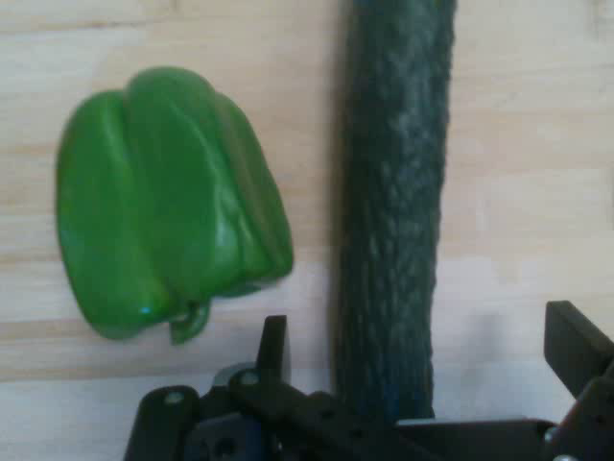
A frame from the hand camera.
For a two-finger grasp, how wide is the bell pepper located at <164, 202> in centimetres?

7.7

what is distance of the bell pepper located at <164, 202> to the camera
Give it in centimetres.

18.9

